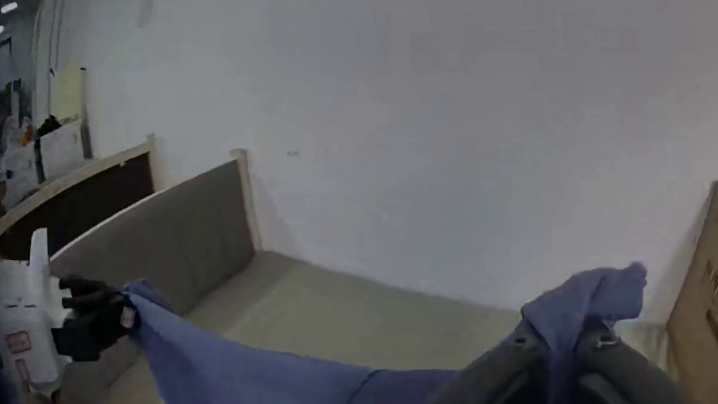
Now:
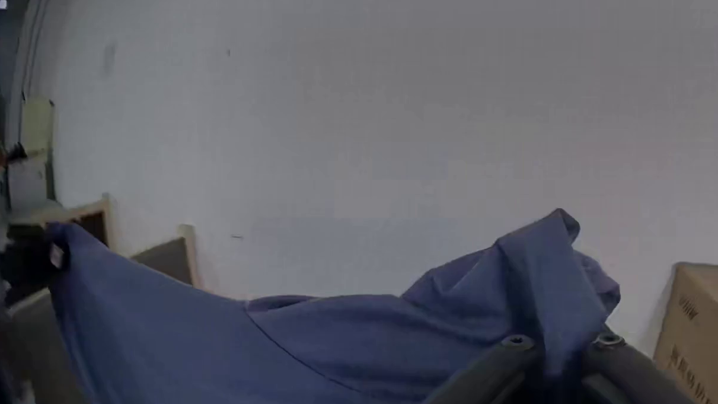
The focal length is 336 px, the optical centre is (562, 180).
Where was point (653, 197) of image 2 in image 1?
[698, 114]
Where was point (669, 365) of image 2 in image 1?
[701, 280]
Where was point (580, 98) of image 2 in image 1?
[634, 16]
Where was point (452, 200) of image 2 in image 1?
[509, 106]
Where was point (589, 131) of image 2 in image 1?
[641, 48]
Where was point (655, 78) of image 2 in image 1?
[705, 3]
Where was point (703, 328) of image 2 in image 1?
out of view
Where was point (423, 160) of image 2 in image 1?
[483, 69]
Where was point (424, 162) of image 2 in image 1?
[484, 71]
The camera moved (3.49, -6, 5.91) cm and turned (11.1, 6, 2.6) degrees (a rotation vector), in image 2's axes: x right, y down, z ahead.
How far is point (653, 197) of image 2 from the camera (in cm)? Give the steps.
Same point in image 1: (698, 114)
Lens distortion: too large to triangulate
Estimated depth ≈ 77.8 cm
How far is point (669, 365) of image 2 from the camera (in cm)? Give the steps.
Same point in image 1: (701, 280)
Lens distortion: too large to triangulate
Estimated depth ≈ 74.9 cm
